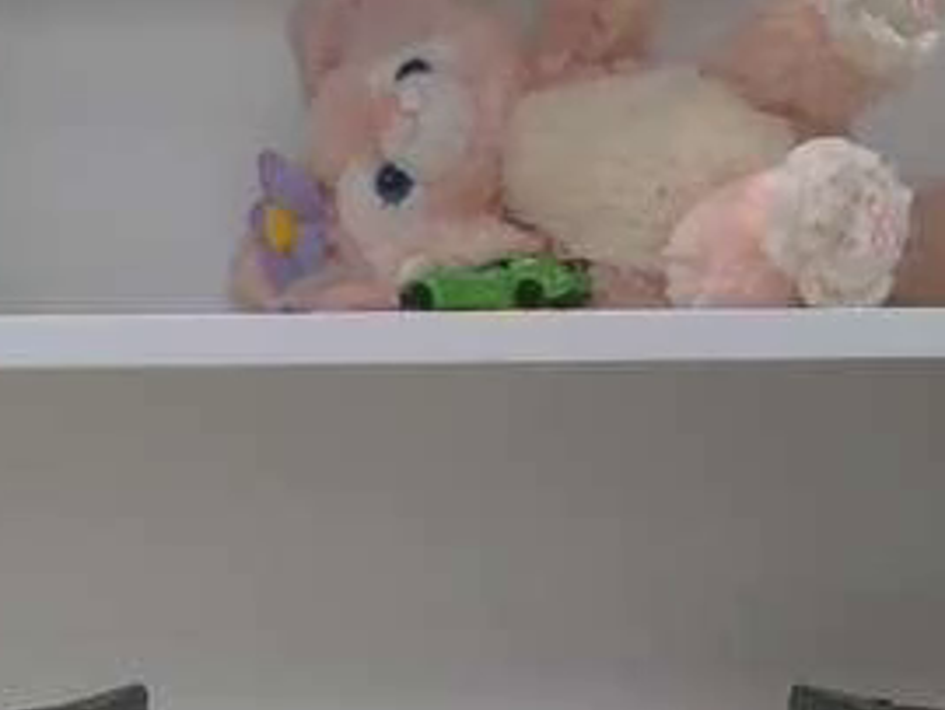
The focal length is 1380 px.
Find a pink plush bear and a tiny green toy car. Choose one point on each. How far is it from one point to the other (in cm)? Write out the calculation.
Pink plush bear: at (624, 152), depth ≈ 60.5 cm
Tiny green toy car: at (498, 281), depth ≈ 55.7 cm
Offset across the image ≈ 8.5 cm
Depth offset = 60.5 − 55.7 = 4.8 cm
Straight-line distance = √(offset across the image² + depth offset²) = √(8.5² + 4.8²) = 9.8 cm
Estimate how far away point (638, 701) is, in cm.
74.5
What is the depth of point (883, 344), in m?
0.50
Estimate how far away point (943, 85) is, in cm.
73.6
